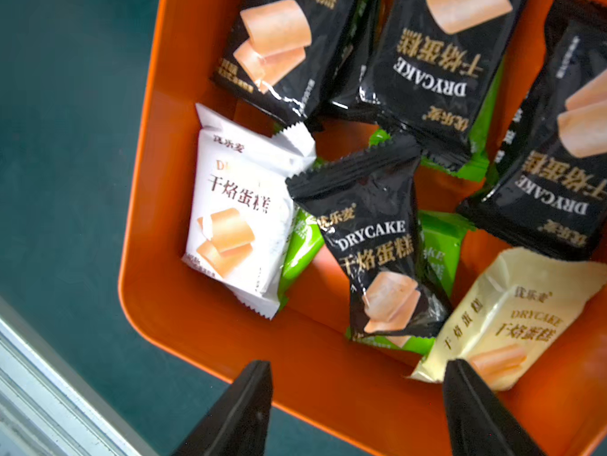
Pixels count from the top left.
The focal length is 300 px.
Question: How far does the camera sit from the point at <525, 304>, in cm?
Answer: 11.4 cm.

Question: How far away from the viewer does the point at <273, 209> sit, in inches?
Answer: 5.2 in.

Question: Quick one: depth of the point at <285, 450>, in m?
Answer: 0.216 m.

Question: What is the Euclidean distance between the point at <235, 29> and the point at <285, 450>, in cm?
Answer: 23.5 cm.

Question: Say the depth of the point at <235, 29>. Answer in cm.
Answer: 11.8 cm.

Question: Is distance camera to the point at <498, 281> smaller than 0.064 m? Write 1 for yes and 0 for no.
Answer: 0

